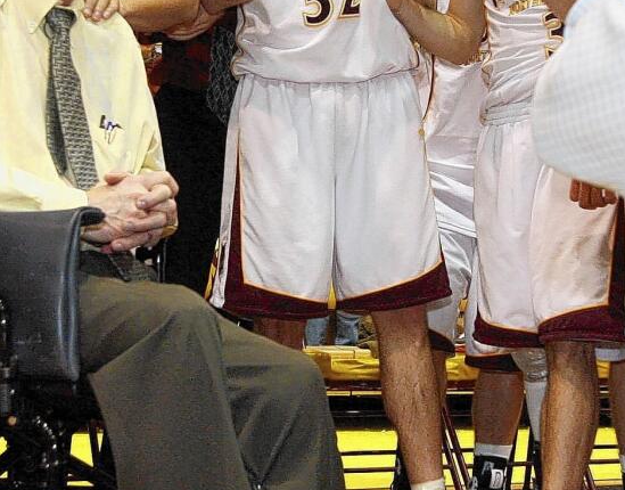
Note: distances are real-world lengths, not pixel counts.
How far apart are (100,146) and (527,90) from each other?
1279 mm

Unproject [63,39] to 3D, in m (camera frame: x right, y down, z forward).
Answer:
(-0.50, -0.41, 2.48)

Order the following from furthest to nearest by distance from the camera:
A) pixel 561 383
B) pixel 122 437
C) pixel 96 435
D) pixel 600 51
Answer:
pixel 561 383, pixel 96 435, pixel 122 437, pixel 600 51

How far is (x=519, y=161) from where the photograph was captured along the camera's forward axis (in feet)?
10.7

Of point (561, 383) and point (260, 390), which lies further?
point (561, 383)

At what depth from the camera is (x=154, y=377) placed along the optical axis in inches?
75.0

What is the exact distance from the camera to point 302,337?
11.4 ft

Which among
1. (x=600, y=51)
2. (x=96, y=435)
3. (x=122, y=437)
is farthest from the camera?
(x=96, y=435)

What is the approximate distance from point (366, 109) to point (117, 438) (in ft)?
5.14

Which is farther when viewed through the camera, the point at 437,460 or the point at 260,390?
the point at 437,460

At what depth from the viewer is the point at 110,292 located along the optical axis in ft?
6.65

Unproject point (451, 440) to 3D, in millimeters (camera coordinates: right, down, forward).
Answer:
(424, 596, 3890)

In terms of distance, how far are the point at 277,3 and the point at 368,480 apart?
207cm

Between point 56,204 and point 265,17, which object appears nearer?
point 56,204

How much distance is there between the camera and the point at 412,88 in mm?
3293

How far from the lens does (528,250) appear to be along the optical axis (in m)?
3.22

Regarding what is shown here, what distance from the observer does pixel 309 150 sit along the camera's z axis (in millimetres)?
3214

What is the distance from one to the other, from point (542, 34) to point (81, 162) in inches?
57.3

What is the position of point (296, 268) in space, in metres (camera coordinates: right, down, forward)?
(-0.04, 0.06, 3.20)

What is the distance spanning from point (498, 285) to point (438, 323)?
1.42 ft

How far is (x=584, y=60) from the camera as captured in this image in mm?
1106

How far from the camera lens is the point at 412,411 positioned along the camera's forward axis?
3.11 metres

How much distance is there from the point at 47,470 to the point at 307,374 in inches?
19.1
